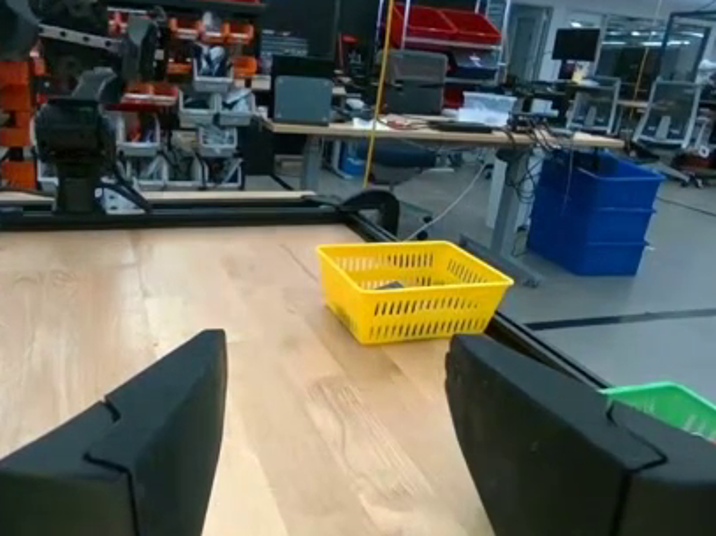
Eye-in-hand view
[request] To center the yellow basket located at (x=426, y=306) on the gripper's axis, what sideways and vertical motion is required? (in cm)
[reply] right 11.4 cm, down 15.5 cm
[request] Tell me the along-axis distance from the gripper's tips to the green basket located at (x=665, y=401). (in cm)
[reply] 19.5 cm
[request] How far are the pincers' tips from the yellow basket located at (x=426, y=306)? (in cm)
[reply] 39.0 cm
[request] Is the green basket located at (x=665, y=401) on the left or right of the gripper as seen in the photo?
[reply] right
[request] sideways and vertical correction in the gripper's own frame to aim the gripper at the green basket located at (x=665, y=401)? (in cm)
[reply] right 22.6 cm, down 14.9 cm
